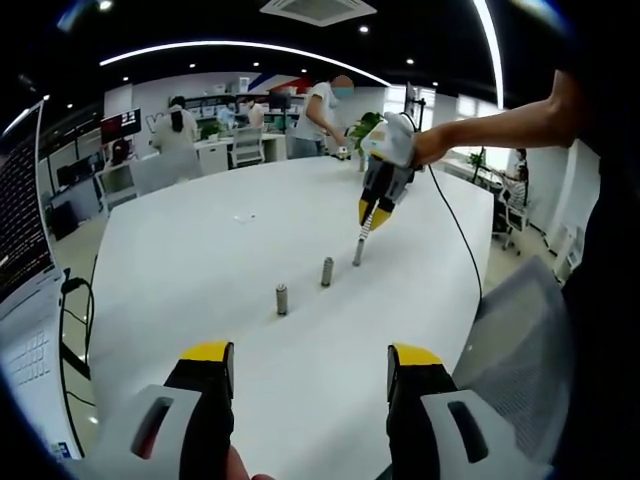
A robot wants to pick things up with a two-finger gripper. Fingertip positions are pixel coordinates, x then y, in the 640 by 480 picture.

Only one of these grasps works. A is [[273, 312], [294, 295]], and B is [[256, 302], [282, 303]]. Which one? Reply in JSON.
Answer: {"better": "A", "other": "finger_hits_object"}

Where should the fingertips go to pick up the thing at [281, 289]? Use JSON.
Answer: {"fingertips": [[266, 301], [297, 303]]}

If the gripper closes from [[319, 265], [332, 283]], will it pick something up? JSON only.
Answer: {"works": true}

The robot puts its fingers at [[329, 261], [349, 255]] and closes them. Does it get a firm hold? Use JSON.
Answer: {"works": false, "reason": "misses"}

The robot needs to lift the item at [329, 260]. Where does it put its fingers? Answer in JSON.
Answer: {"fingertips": [[322, 264], [334, 283]]}

